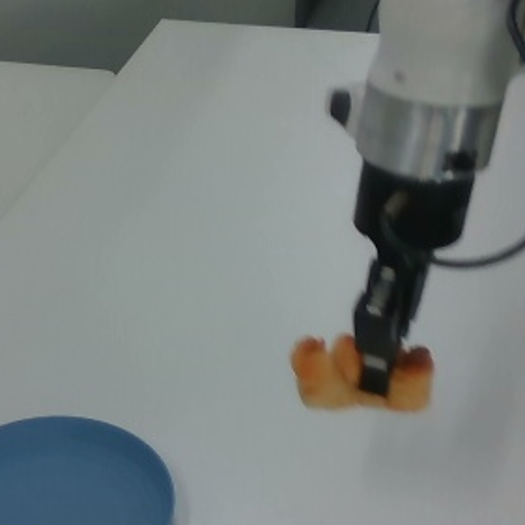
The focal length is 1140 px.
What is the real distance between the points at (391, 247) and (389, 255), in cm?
0.6
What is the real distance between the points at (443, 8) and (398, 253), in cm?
16.6
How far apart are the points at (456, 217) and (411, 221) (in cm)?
3.3
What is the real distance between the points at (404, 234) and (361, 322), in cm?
6.6
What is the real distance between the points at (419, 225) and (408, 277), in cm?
4.8
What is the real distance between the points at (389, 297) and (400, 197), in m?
0.08
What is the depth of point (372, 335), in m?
0.79
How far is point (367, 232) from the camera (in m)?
0.78
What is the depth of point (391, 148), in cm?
73.3
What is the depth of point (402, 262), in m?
0.77
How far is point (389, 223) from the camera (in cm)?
76.1
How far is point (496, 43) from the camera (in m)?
0.69
